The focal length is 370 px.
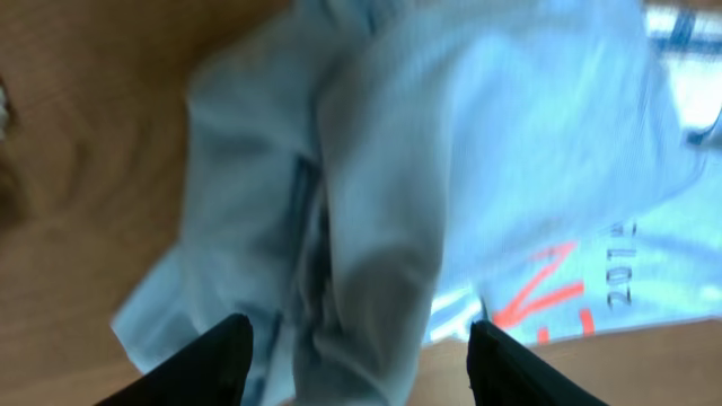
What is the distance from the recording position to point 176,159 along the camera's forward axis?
0.156 meters

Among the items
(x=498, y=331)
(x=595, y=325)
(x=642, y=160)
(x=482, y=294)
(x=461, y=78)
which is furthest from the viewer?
(x=595, y=325)

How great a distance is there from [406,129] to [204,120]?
8.2 centimetres

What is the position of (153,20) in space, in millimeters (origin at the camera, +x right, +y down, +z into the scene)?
(-76, -67, 132)

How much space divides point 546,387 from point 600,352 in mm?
212

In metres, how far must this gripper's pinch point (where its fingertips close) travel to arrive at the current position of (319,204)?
0.071

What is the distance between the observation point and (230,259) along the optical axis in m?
0.170

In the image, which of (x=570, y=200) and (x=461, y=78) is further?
(x=570, y=200)

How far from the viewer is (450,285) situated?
0.553 feet

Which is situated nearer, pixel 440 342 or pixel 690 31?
pixel 690 31

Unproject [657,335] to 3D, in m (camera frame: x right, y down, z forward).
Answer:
(0.179, 0.080, 0.221)

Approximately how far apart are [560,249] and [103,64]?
0.211 metres

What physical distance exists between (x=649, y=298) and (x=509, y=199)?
128 millimetres

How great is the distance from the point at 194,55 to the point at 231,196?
5.7 cm

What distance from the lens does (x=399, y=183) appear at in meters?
0.135

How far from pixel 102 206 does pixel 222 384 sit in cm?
13.0

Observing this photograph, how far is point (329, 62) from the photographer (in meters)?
0.135

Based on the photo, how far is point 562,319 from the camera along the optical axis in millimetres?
207

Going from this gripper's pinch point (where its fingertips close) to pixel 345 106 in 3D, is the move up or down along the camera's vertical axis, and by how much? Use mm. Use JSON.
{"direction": "up", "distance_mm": 69}

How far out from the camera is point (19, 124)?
0.147 meters

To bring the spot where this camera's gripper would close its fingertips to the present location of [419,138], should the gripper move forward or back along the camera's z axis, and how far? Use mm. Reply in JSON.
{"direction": "forward", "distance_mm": 36}

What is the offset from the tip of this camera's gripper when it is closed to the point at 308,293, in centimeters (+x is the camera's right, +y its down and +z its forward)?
(-2.3, 0.6, 6.9)

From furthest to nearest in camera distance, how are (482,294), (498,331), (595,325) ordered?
(595,325), (482,294), (498,331)

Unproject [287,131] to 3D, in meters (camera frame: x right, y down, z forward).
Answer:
(-0.030, -0.029, 0.146)

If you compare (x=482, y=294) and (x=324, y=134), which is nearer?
(x=324, y=134)

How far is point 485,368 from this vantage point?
0.084 metres

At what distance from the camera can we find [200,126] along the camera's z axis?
15.0cm
